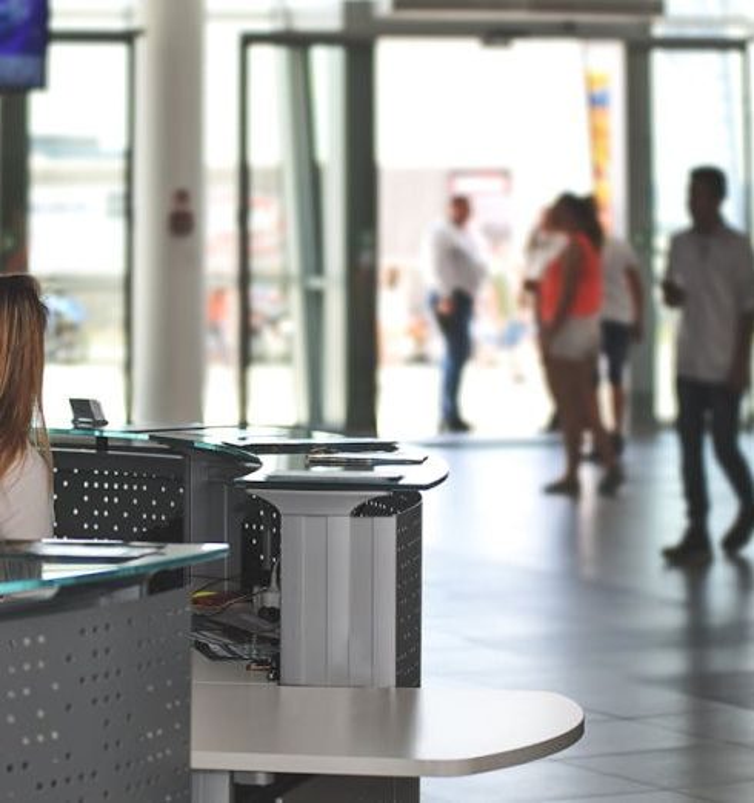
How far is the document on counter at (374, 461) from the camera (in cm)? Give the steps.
Opposite edges: (306, 461), (426, 459)
Real size ~ 27.7 cm
Size in pixels = sqrt((426 - 306)**2 + (461 - 459)**2) = 120 px
Focal length ~ 2340 px
Depth = focal length * real size / size in pixels = 2340 * 27.7 / 120 = 540.1 cm
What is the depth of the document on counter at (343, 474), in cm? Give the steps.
Opposite edges: (265, 477), (404, 475)
Real size ~ 29.4 cm
Size in pixels = sqrt((404 - 265)**2 + (477 - 475)**2) = 139 px
Depth = focal length * real size / size in pixels = 2340 * 29.4 / 139 = 494.9 cm
